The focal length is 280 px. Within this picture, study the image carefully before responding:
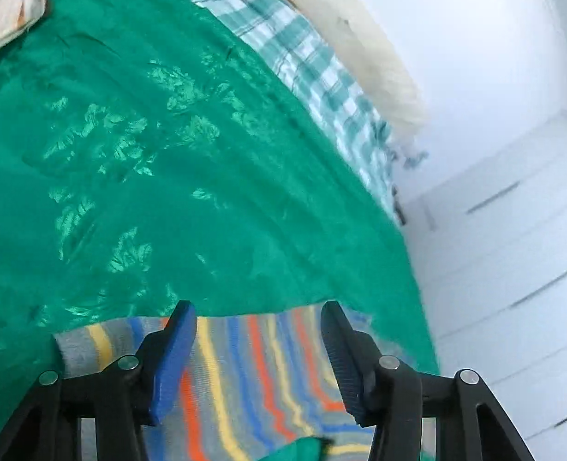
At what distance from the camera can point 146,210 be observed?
0.563 ft

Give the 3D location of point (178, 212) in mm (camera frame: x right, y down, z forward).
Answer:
(-75, -13, 195)

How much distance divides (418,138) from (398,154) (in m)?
0.198

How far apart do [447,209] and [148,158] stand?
222.9 cm

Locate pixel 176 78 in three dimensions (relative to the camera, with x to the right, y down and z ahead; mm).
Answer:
(-117, -172, 271)

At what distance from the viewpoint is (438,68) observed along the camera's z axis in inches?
54.97

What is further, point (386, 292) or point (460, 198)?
point (460, 198)

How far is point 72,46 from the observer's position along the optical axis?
157 millimetres

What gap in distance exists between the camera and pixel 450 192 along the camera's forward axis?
2005 mm

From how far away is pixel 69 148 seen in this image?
13.6 centimetres

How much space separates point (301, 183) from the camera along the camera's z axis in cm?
42.7

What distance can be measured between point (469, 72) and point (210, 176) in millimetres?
2016

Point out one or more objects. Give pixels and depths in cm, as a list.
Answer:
- striped sleeve [253,380]: 17.7 cm

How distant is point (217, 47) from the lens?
1.444 ft

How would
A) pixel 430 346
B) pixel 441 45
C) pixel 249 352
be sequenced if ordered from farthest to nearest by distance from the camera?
pixel 441 45
pixel 430 346
pixel 249 352

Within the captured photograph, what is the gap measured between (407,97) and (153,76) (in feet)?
5.325

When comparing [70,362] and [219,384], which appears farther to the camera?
[219,384]

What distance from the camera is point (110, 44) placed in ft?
0.656
